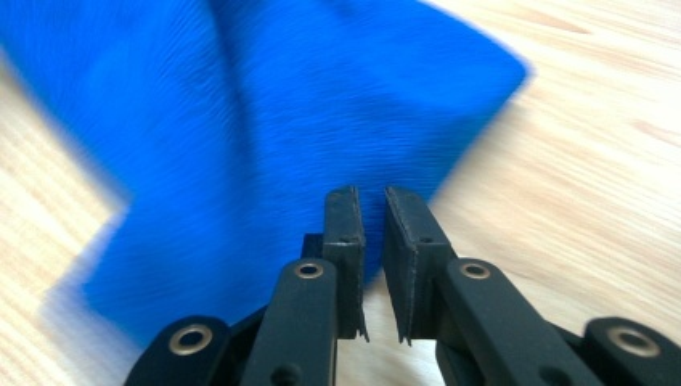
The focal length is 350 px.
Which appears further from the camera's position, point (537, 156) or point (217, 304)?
point (537, 156)

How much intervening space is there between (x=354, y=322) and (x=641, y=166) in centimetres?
13.8

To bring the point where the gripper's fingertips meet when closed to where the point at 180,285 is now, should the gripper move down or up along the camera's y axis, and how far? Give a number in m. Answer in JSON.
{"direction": "down", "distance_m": 0.018}

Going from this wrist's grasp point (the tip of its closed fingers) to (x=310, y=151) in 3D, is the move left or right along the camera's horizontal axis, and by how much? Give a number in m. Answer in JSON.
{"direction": "left", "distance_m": 0.018}

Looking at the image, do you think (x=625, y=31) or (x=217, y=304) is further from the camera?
(x=625, y=31)

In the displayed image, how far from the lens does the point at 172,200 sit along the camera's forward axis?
11.4 centimetres

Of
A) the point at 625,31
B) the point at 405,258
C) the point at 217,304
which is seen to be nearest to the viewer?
the point at 405,258

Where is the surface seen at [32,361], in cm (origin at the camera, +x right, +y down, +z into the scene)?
(-9.9, 5.4, 11.3)

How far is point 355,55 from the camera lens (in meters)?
0.13

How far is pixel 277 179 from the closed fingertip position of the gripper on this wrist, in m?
0.03

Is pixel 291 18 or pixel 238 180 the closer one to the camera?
pixel 238 180

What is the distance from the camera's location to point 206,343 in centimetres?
5.6

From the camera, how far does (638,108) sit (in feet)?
0.51

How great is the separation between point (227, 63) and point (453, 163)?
8.9cm

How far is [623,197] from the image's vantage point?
0.435 feet

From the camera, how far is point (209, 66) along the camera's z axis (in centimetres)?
12.4

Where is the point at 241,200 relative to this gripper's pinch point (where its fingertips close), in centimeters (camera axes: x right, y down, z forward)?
(-4.1, -0.6, 0.1)

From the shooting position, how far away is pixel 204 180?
11.5cm

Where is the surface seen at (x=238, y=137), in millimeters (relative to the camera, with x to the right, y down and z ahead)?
(-35, -19, 121)

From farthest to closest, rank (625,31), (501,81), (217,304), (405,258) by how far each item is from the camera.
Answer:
(625,31), (501,81), (217,304), (405,258)

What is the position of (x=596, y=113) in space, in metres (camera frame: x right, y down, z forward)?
(0.115, -0.036, 0.154)

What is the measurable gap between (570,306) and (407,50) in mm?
106

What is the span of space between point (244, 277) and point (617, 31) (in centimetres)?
22.1

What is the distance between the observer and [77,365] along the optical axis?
111mm

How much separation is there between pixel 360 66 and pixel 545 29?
127mm

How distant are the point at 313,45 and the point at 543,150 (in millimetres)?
103

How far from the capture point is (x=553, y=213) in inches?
5.14
